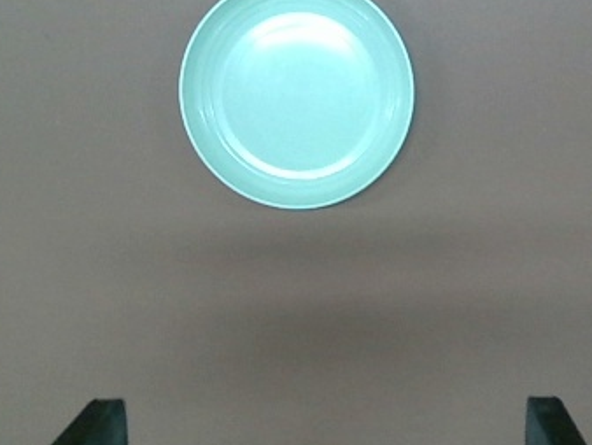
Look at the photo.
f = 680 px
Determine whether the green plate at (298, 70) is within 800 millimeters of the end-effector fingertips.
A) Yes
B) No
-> A
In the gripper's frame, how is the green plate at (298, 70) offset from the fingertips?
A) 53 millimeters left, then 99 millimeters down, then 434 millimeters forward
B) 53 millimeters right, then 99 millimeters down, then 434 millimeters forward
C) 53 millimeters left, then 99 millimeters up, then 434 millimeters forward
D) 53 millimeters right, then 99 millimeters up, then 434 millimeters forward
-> C
